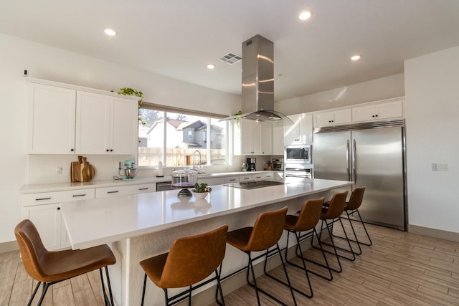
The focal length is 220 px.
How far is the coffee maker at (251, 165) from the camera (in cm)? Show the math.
Edge pixels: (251, 157), (251, 171)
Actual size ≈ 37.9 cm
Apparent size = 171 - 157 = 14 px
Distance from the camera = focal length * actual size / apparent size = 220 * 37.9 / 14 = 595.6 cm
